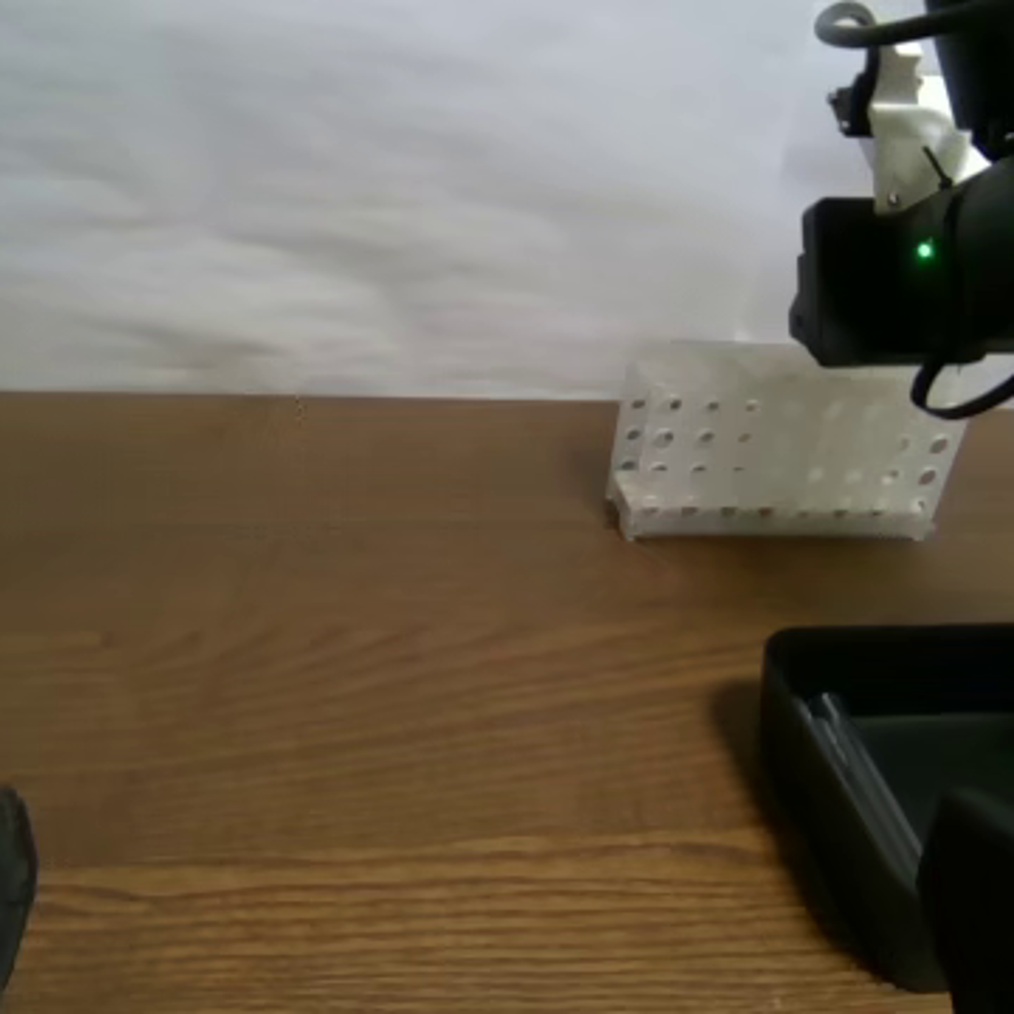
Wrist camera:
Question: What gripper opening do I need for the rack seen at (773, 449)? Tell me briefly.
Answer: 10.2 centimeters, roughly.

Question: Of the rack seen at (773, 449) and the tray seen at (973, 654), which sits deeper in the scene? Tell me briefly.
Answer: The rack sits farther back.

Question: I need the length of the rack seen at (773, 449). Tell me briefly.
Answer: Around 18.7 centimeters, longest side.

